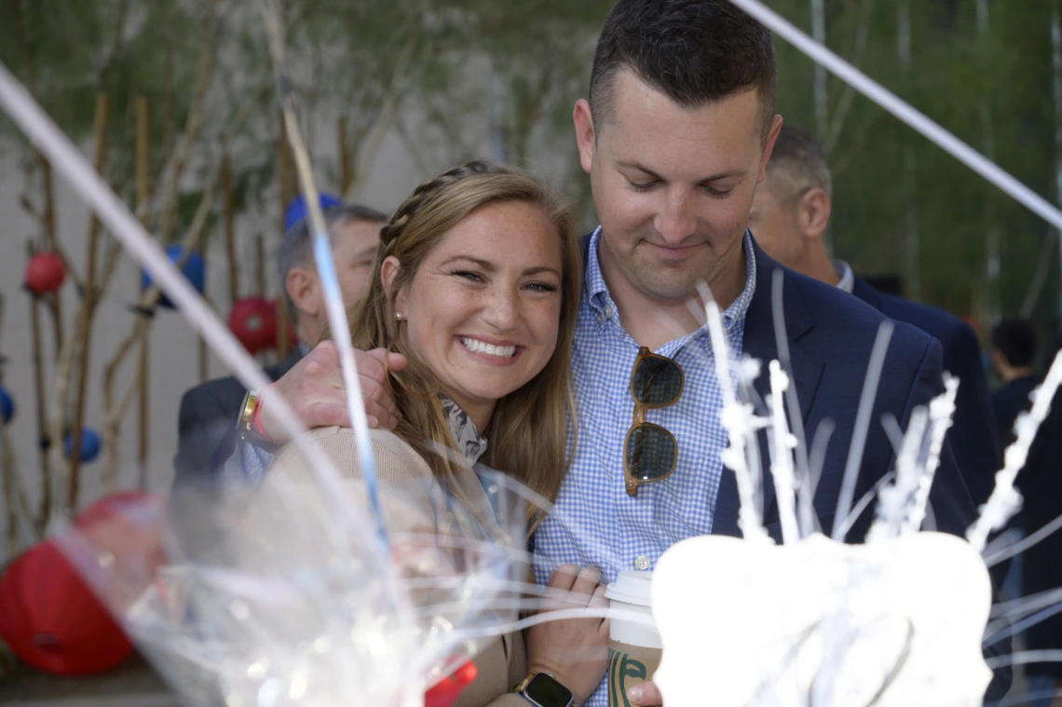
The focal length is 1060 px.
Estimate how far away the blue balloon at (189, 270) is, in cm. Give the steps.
Opposite edges: (172, 243), (172, 309)
True span ≈ 25.2 cm
Span in pixels = 309 - 243 = 66 px
Distance from the camera = focal length × true span / span in pixels = 1060 × 25.2 / 66 = 404.7 cm
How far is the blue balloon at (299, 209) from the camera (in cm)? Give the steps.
Opposite edges: (283, 228), (340, 200)
True span ≈ 21.7 cm
Span in pixels = √((340 - 283)² + (228 - 200)²) = 64 px
Distance from the camera = focal length × true span / span in pixels = 1060 × 21.7 / 64 = 359.4 cm
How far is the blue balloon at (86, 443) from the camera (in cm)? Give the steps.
Opposite edges: (63, 445), (101, 445)
True span ≈ 16.8 cm
Span in pixels = 101 - 63 = 38 px
Distance from the camera = focal length × true span / span in pixels = 1060 × 16.8 / 38 = 468.6 cm
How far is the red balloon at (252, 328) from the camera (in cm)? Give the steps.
Opposite edges: (252, 295), (252, 354)
True span ≈ 23.1 cm
Span in pixels = 354 - 295 = 59 px
Distance from the camera = focal length × true span / span in pixels = 1060 × 23.1 / 59 = 415.0 cm
